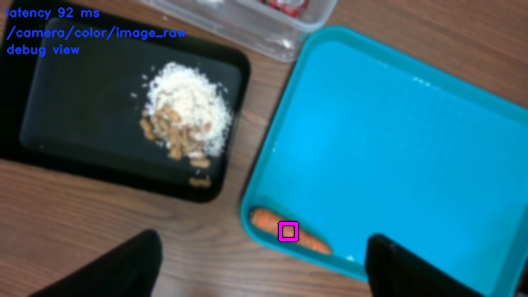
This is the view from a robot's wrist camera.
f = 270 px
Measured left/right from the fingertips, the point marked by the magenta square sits 3 cm to the right.
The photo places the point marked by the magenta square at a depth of 34 cm.
